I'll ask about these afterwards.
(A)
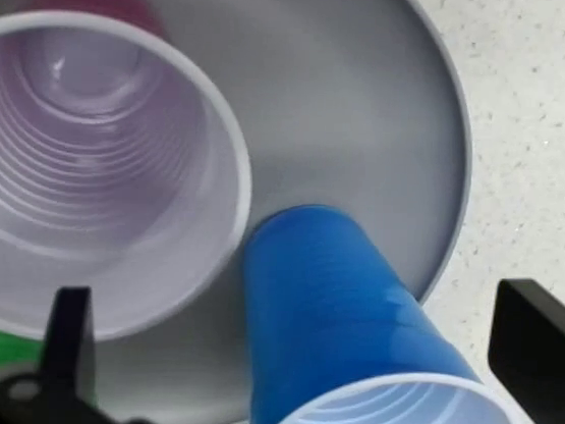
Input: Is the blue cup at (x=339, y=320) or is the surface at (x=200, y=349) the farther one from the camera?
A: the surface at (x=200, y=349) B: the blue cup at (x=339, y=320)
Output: A: the surface at (x=200, y=349)
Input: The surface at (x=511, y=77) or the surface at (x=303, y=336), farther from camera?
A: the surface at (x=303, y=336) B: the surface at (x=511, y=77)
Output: B: the surface at (x=511, y=77)
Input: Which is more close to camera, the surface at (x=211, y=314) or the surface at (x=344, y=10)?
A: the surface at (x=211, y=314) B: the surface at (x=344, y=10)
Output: B: the surface at (x=344, y=10)
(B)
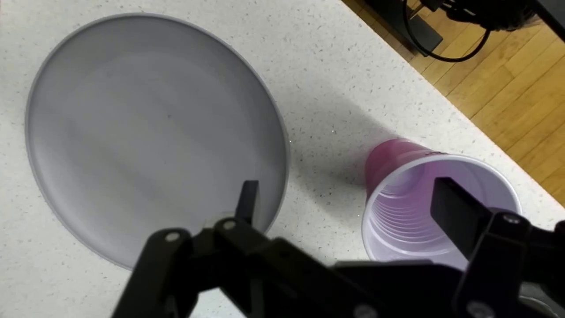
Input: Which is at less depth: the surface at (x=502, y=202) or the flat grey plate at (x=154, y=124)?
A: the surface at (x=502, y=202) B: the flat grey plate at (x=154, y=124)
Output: A: the surface at (x=502, y=202)
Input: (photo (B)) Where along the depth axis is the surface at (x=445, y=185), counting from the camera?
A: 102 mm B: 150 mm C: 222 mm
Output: B: 150 mm
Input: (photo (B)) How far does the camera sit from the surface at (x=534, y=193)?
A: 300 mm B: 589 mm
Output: A: 300 mm
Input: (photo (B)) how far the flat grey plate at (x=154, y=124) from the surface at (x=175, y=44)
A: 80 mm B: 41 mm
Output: A: 80 mm
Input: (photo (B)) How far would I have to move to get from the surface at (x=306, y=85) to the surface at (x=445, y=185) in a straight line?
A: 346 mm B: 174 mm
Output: B: 174 mm
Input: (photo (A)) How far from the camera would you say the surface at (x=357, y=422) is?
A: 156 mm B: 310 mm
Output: B: 310 mm
